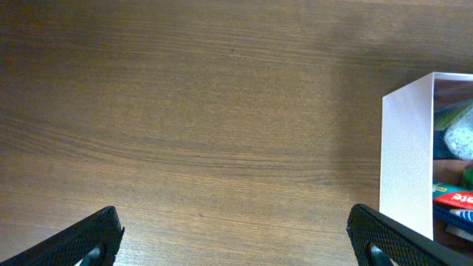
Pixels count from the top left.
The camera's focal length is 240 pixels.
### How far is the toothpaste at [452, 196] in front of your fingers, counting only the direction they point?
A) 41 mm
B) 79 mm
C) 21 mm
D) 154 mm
D

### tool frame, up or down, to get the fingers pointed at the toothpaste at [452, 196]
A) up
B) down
B

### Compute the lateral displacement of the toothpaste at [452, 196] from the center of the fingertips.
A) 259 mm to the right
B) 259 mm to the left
A

